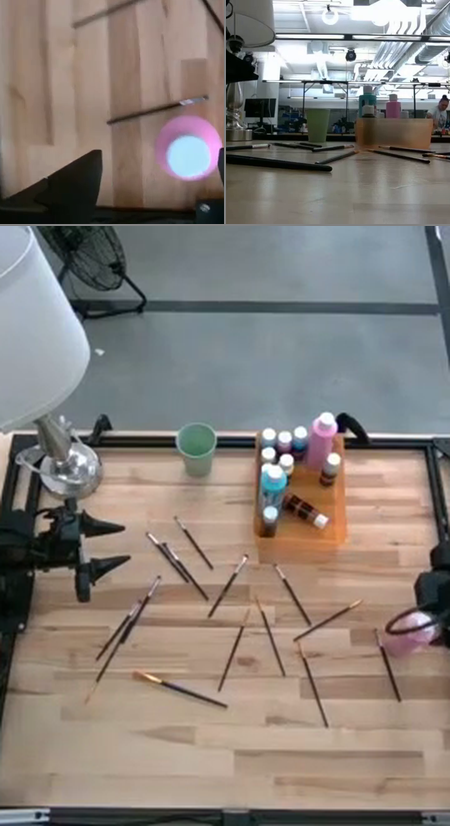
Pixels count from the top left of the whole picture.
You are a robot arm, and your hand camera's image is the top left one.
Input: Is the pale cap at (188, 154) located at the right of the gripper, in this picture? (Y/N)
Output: Y
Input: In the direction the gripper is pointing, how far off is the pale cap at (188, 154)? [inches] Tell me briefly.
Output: The pale cap at (188, 154): 1.0in.
